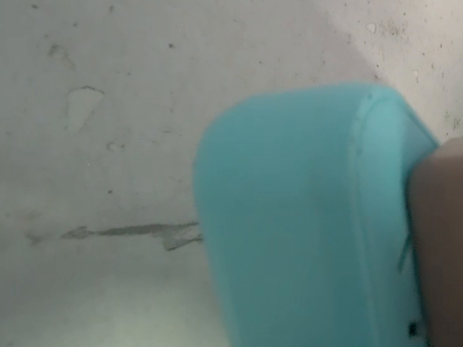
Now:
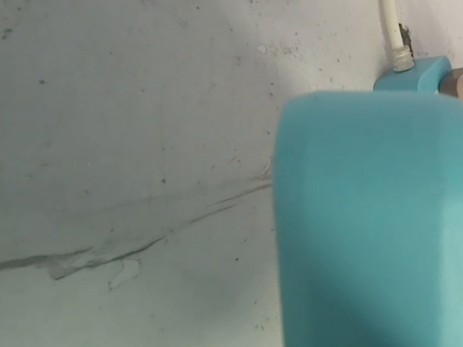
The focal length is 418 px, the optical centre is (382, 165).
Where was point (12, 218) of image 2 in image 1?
[134, 184]
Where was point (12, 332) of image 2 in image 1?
[126, 299]
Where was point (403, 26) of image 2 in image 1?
out of view
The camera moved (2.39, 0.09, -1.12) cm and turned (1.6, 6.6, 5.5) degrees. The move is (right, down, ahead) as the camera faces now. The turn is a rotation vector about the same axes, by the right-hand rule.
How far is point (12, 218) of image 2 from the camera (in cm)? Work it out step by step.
In image 1: (134, 184)
Lens distortion: small
With the camera's turn undone = (134, 184) rotated by (-1.6, -6.6, -5.5) degrees = (67, 226)
Parallax in x = 67 - 12 = 55 px
Pixels from centre = 67 - 382 = -315 px
Depth = (focal length * move right - pixels from centre * move ahead) / parallax = (418 * 2.39 - (-315) * (-1.12)) / 55 = (999.02 - 352.8) / 55 = 646.22 / 55 = 11.7 cm
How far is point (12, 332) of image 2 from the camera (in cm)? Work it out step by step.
In image 1: (126, 299)
Lens distortion: small, but non-square pixels can throw off triangulation
Depth ≈ 11.4 cm
